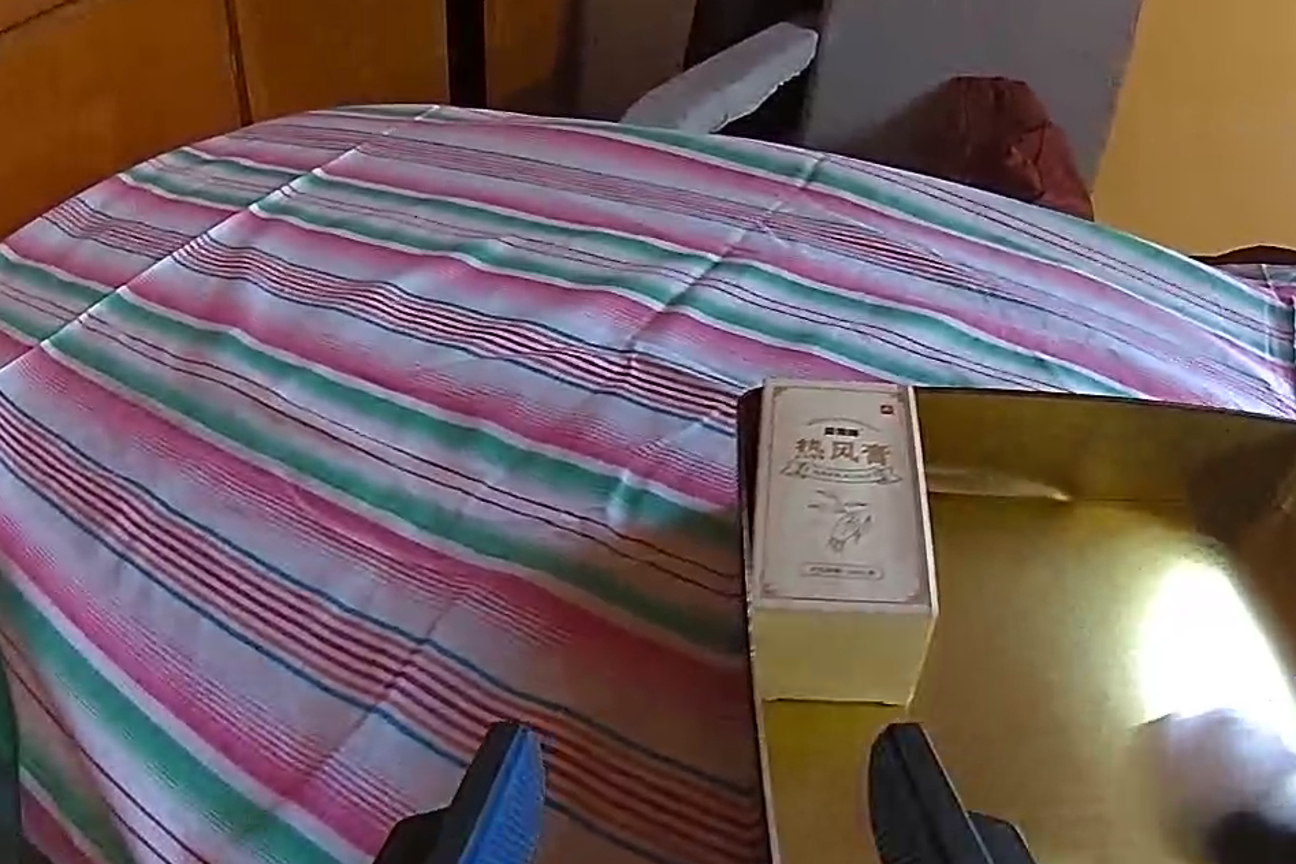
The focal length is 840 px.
How wide should I open the fingers to get around the beige carton, in mm? Number only.
52
Hey, which is nearer the camera, the gold tin tray or the beige carton?
beige carton
Estimate the actual length of the beige carton. I need it in mm. Number only.
104
